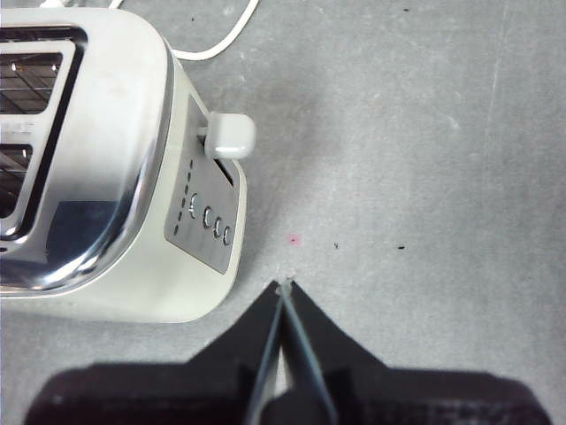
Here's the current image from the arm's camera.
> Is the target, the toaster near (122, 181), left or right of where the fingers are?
left
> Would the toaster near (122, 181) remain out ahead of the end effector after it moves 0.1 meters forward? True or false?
false
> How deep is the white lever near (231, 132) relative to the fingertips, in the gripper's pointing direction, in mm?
115 millimeters
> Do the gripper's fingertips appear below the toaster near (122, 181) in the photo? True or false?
true
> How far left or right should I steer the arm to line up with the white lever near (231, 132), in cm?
3.3 centimeters to the left
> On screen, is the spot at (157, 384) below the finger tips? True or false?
true
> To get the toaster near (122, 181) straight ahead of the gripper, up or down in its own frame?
up
